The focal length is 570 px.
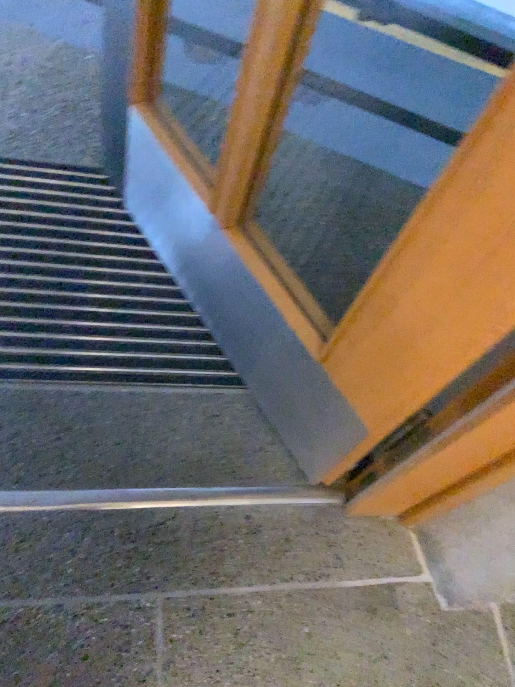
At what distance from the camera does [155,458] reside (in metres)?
1.18

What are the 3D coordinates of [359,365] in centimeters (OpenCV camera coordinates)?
(16, 5, 91)

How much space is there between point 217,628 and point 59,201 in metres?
1.05

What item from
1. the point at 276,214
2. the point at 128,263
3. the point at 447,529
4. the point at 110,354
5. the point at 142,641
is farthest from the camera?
the point at 276,214

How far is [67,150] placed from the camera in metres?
1.54

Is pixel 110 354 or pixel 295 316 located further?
pixel 110 354

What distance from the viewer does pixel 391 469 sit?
103cm

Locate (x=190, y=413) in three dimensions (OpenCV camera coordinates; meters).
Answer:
(-0.14, 0.17, 1.24)

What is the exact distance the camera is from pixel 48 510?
1.08 metres

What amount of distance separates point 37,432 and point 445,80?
3.55 metres

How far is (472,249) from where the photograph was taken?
25.8 inches

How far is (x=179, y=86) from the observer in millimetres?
1791

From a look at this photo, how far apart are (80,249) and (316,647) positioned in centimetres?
101

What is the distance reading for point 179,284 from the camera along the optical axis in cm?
135

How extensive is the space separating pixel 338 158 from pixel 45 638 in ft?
4.90

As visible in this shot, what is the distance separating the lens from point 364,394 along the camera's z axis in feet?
3.02

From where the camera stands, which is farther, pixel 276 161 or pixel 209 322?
pixel 276 161

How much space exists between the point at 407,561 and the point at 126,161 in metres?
1.14

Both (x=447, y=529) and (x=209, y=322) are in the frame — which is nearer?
(x=447, y=529)

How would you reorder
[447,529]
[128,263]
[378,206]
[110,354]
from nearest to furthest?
[447,529] → [110,354] → [128,263] → [378,206]

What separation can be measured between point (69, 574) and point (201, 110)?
137 cm

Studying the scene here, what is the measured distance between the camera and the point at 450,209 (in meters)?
0.66

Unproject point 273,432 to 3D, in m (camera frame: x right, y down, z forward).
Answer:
(0.04, 0.21, 1.25)
